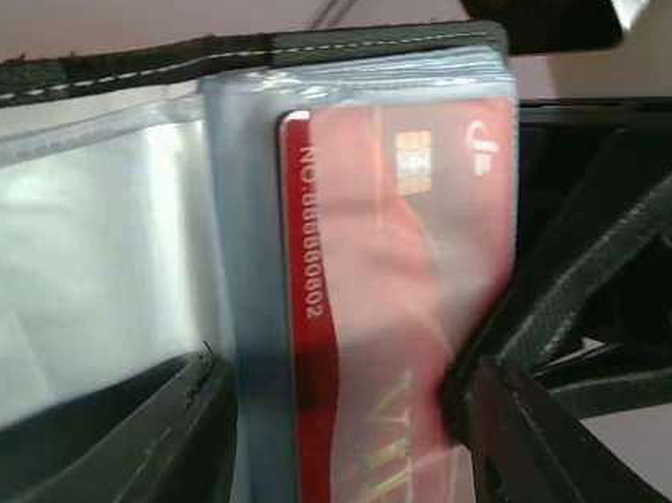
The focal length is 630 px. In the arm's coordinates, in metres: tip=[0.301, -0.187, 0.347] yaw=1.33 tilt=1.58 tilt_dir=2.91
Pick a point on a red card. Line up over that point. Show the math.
Red card: at (397, 190)
Where the gripper would land: (298, 442)
Offset right in the image ≈ -0.008 m (measured parallel to the ground, though from here the point appears right of the landing spot)
Offset up in the image ≈ 0.024 m
Image right, in the arm's axes = (cos(yaw), sin(yaw)) = (cos(1.33), sin(1.33)) = (0.238, 0.971)
Image up, in the arm's axes = (-sin(yaw), cos(yaw)) = (-0.971, 0.238)
Move = offset right × image right + offset up × image up = -0.008 × (0.238, 0.971) + 0.024 × (-0.971, 0.238) = (-0.025, -0.002) m
Goal = tip + move = (0.301, -0.187) + (-0.025, -0.002) = (0.276, -0.189) m
Length of the move = √((-0.025)² + (-0.002)²) = 0.025 m
Already lined up (within 0.02 m)? 0.025 ≥ 0.02, so no
